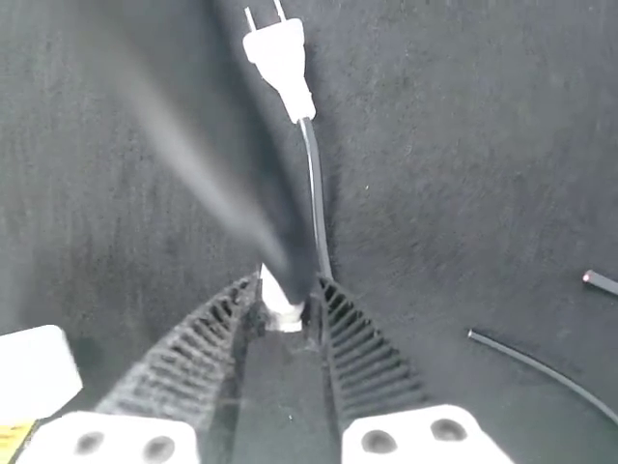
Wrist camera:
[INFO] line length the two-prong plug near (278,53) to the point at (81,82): 82 mm
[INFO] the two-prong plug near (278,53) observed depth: 178 mm
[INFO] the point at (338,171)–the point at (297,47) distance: 52 mm
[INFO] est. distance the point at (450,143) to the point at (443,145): 3 mm
